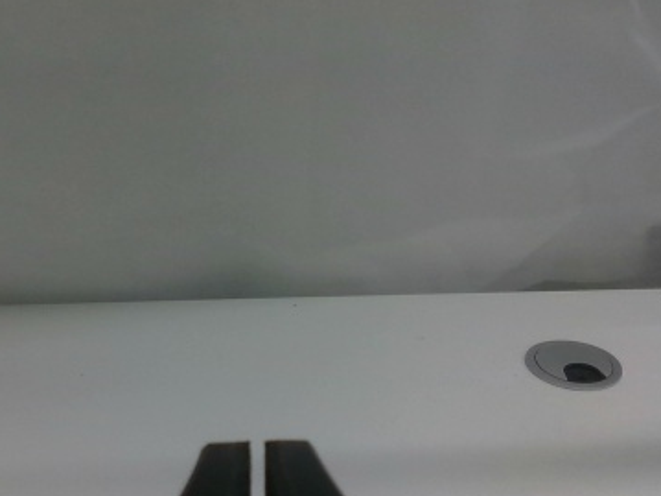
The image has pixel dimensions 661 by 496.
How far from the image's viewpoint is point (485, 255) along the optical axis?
642 millimetres

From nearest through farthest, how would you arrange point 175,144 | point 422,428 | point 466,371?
point 422,428 → point 466,371 → point 175,144

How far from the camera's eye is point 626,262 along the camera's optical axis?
66.7cm

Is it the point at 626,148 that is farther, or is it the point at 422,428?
the point at 626,148

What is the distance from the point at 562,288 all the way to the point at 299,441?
0.30 metres

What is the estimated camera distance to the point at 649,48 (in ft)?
1.95

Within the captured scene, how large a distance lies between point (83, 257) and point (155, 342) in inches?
3.74

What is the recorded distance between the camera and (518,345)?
1.812 feet

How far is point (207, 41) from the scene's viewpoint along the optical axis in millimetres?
535

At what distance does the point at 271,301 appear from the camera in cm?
60.2

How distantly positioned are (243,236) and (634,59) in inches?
11.29

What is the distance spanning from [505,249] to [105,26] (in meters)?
0.33

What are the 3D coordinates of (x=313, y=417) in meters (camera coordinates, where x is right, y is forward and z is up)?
(-0.009, 0.472, -0.096)

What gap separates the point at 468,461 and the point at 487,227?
23.3 cm

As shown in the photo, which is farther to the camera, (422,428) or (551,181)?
(551,181)

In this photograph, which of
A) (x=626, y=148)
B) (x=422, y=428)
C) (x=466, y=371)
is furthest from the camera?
(x=626, y=148)

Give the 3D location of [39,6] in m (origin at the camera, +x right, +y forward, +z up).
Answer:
(-0.181, 0.510, 0.151)

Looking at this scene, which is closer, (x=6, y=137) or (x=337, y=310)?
(x=6, y=137)

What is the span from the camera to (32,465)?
0.42 m

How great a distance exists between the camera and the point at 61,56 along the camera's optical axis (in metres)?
0.53

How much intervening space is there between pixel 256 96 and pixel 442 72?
0.406 feet

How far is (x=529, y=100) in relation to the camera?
1.949 ft

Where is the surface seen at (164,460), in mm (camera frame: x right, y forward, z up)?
(-88, 432, -113)
